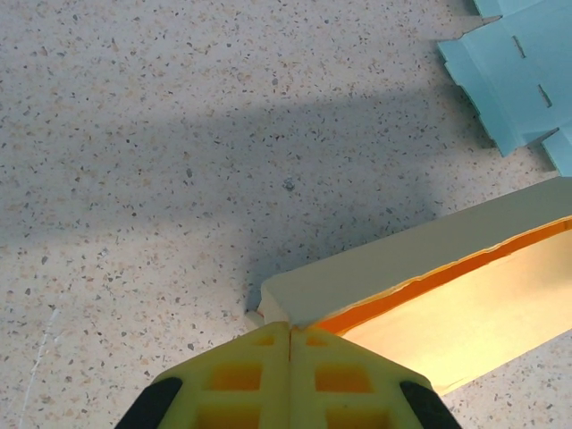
Q: I need to know: is the box @ <429, 259> nearer the camera than the blank @ <518, 71> is? True or false?
A: True.
Q: The spot at pixel <275, 265> — depth?
A: 22.2 centimetres.
Q: What's the as-the-crow-flies distance from the blank @ <518, 71> to the box @ <429, 259>?
A: 25.9 centimetres.
Q: Based on this photo, what's the distance between the spot at pixel <54, 105> and the spot at pixel <342, 88>?
A: 18.5 centimetres.
Q: The spot at pixel <236, 115> closer than the spot at pixel <539, 112>? True or false?
A: True.
